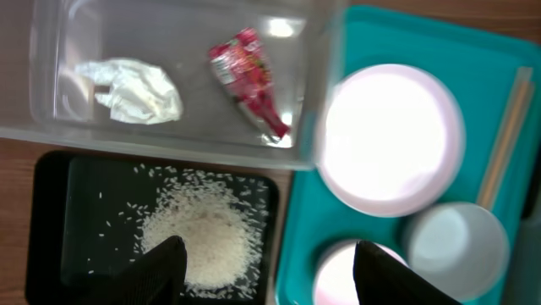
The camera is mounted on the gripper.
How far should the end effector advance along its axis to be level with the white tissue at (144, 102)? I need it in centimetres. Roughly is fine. 21
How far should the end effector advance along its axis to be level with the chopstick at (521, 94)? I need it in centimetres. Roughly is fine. 28
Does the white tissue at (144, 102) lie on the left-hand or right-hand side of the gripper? left
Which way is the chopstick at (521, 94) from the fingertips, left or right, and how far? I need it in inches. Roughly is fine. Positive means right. 13
